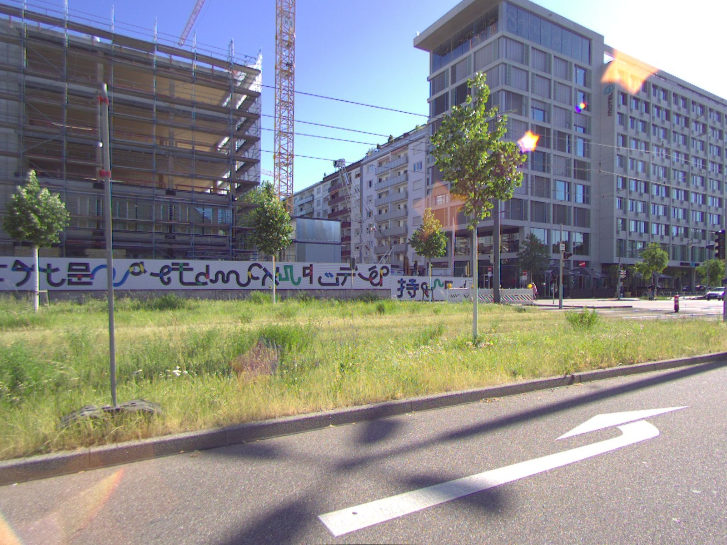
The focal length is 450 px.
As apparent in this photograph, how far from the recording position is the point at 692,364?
25.2 feet

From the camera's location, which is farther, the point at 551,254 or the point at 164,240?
the point at 551,254

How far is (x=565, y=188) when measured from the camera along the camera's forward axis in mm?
59651

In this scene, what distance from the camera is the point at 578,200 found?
60.5m

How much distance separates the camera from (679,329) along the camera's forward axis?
1094 cm

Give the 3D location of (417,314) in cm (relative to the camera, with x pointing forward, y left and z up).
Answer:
(1674, -203, -153)

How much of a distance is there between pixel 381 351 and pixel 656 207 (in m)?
73.3

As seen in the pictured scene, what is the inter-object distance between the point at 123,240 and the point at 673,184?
7621cm

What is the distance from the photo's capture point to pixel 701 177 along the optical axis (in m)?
74.0

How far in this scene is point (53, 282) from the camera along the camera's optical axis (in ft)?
95.3

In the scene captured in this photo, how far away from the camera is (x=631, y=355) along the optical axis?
7.50m

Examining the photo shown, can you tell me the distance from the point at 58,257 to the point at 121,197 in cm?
975

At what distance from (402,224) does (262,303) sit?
2309 inches

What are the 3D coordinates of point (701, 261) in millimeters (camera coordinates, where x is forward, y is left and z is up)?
(61229, -46654, 1437)

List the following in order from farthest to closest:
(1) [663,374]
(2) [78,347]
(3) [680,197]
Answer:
(3) [680,197] > (2) [78,347] > (1) [663,374]

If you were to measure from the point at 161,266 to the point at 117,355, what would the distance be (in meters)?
25.1

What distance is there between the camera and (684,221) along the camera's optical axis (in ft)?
232

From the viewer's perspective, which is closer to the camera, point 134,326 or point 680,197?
point 134,326

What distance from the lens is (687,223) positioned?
71.6m

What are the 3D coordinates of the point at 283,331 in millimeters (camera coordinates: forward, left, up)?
(9352, 1668, -1191)

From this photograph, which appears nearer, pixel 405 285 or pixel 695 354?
pixel 695 354

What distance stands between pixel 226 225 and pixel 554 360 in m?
38.0

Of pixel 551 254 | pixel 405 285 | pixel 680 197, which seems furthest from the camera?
pixel 680 197
